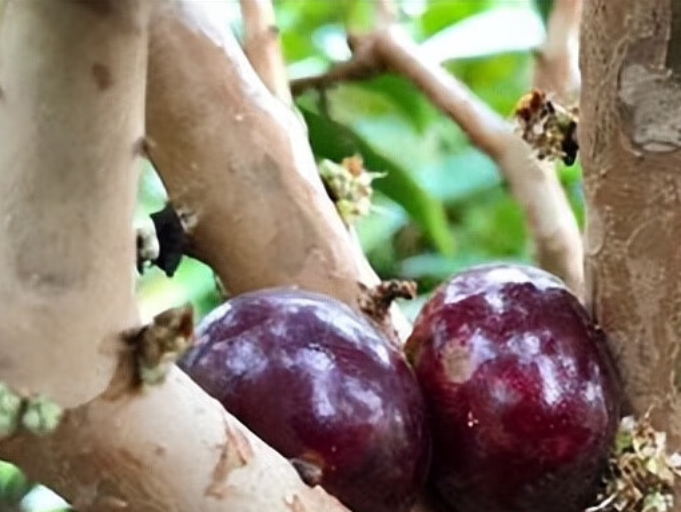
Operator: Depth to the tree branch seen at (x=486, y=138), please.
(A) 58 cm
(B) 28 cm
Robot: B
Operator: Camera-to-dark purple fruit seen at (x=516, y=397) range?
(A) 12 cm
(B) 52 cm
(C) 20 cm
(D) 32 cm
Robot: C
